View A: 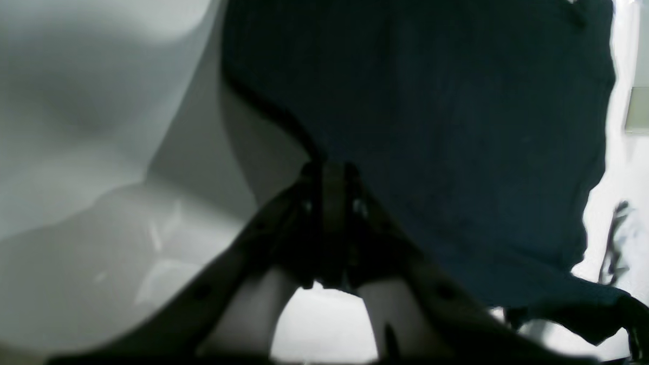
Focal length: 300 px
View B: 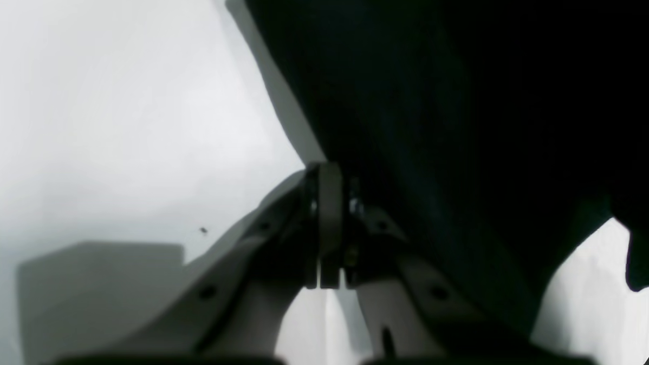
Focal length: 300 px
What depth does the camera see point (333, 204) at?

9.4 cm

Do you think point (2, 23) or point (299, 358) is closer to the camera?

point (2, 23)

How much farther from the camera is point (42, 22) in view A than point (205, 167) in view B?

4.5 cm

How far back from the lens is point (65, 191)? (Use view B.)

8.3 cm

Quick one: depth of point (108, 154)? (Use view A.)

15.8 cm

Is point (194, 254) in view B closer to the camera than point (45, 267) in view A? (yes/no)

yes

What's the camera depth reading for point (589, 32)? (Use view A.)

37.0 cm

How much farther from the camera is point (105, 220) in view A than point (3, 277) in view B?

8.0 cm

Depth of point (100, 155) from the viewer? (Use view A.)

15.6 cm

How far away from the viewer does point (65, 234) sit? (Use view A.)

15.2 cm

